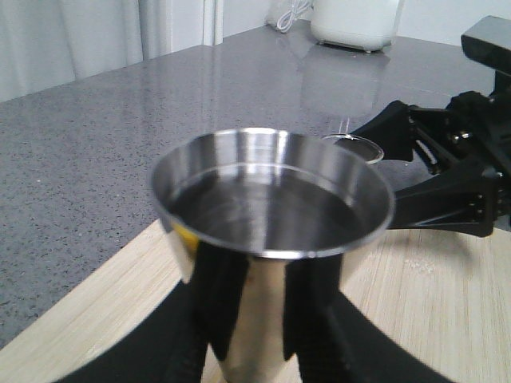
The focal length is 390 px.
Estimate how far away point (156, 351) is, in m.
0.069
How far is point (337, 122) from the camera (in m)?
0.556
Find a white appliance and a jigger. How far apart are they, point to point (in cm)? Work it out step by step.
White appliance: at (359, 24), depth ≈ 91.7 cm
Jigger: at (265, 207), depth ≈ 9.7 cm
Difference across the image ≈ 42.9 cm
Depth difference = 91.7 - 9.7 = 82.0 cm
Distance = sqrt(difference across the image^2 + depth difference^2) = sqrt(42.9^2 + 82.0^2) = 92.5 cm
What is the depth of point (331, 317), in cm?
8.2
